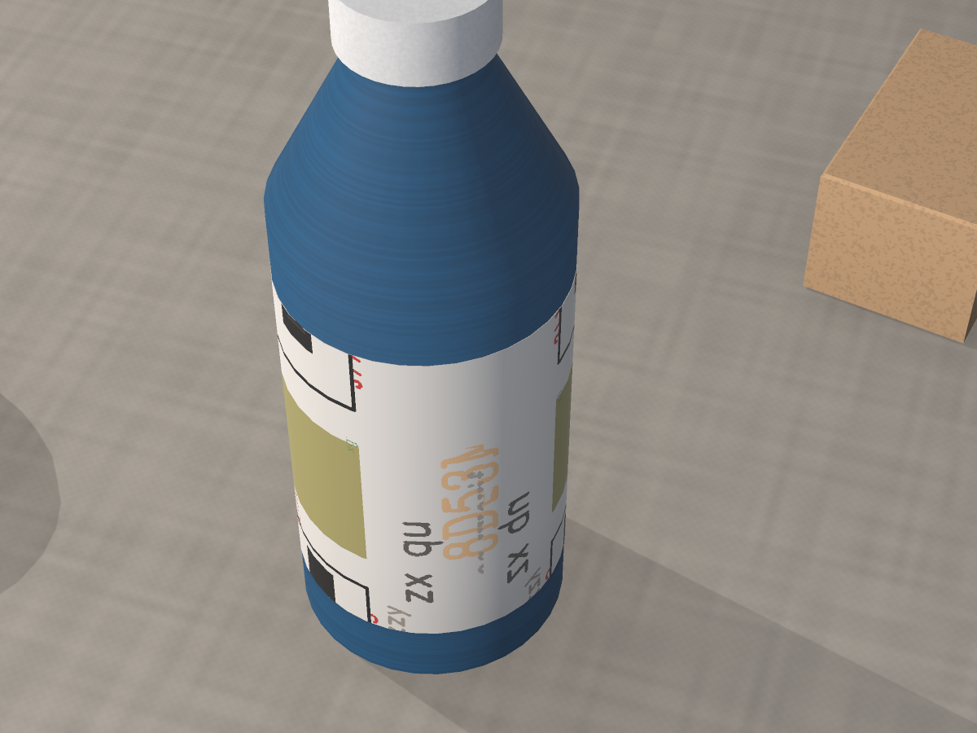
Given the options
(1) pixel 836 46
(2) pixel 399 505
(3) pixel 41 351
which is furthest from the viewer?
(1) pixel 836 46

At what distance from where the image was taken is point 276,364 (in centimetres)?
48.8

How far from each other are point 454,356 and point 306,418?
1.67 inches

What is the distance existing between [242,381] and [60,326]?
0.053 m

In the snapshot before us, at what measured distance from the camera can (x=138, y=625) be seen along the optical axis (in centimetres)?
43.1

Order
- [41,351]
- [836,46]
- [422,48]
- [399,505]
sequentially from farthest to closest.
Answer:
[836,46], [41,351], [399,505], [422,48]

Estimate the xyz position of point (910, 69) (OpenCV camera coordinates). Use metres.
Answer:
(0.112, -0.079, 0.510)

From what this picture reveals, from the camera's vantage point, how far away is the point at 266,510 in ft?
1.492

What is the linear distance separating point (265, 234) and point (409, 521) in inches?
6.29

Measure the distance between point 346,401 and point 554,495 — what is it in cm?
6.0

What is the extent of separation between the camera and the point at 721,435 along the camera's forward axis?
47.2 centimetres

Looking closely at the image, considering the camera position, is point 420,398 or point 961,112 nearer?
point 420,398

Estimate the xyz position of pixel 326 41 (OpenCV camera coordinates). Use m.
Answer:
(-0.049, -0.098, 0.584)

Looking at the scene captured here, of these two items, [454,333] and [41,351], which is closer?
[454,333]

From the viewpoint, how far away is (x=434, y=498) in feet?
1.245

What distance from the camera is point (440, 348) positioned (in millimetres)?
350

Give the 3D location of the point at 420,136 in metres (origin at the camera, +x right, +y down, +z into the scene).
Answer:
(-0.012, -0.040, 0.332)

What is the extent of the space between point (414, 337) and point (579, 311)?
15.9cm

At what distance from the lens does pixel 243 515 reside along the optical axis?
1.489 feet

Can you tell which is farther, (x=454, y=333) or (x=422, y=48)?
(x=454, y=333)

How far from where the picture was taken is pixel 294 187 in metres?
0.348

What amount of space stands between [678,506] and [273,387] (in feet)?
0.349

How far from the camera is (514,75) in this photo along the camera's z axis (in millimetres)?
572
